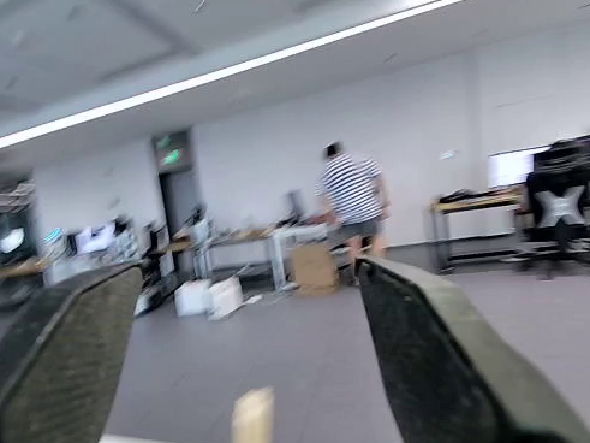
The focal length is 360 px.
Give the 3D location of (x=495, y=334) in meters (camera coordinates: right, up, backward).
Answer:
(0.034, -0.019, -0.065)

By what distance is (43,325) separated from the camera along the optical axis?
59 mm

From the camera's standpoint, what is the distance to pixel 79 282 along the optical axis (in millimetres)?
73

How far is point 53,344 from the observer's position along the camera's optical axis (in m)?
0.06

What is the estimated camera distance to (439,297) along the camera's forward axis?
0.07m

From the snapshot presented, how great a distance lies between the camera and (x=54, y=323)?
6.0cm

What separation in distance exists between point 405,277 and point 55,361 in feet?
0.22

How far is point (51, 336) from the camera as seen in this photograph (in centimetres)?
5.8

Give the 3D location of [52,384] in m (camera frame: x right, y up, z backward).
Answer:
(-0.040, -0.027, -0.057)

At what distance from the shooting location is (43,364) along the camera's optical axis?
0.182 feet

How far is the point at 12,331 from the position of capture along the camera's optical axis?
0.193 ft

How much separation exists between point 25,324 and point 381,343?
0.07 meters

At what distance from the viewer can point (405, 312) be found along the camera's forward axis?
7.5cm

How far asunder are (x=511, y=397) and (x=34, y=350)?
2.86 inches

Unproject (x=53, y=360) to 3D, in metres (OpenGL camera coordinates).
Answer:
(-0.040, -0.023, -0.058)

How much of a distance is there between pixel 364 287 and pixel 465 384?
38 mm
